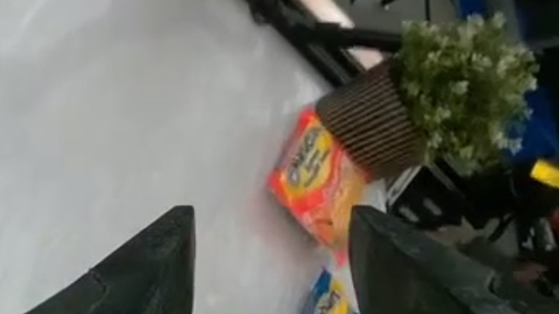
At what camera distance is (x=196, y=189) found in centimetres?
47.7

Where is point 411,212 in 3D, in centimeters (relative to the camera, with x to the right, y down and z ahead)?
(22.1, 9.4, 93.5)

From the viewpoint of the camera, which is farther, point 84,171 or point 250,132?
point 250,132

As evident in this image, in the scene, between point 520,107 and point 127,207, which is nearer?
point 127,207

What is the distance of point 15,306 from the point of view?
321 millimetres

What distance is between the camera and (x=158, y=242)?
8.4 centimetres

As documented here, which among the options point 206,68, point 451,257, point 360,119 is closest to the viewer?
point 451,257

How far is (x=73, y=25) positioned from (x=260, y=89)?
23.4 centimetres

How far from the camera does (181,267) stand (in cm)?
8.6

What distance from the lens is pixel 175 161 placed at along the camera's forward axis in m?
0.47

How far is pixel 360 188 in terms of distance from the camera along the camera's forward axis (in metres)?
0.63

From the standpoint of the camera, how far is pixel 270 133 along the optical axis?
23.31 inches

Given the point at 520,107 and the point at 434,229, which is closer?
the point at 520,107

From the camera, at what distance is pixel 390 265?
0.09 metres

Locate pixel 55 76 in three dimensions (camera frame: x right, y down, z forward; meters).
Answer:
(-0.176, -0.063, 0.400)

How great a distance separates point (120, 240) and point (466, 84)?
0.38m

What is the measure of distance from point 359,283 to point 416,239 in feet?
0.06

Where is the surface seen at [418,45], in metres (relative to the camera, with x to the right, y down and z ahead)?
(0.148, -0.121, 0.587)

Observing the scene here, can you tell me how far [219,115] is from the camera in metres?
0.54

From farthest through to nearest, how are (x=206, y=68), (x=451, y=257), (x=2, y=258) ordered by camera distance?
(x=206, y=68) > (x=2, y=258) > (x=451, y=257)

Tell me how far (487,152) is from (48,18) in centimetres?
46.7

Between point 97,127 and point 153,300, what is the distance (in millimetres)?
372

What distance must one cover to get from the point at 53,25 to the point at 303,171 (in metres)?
0.28
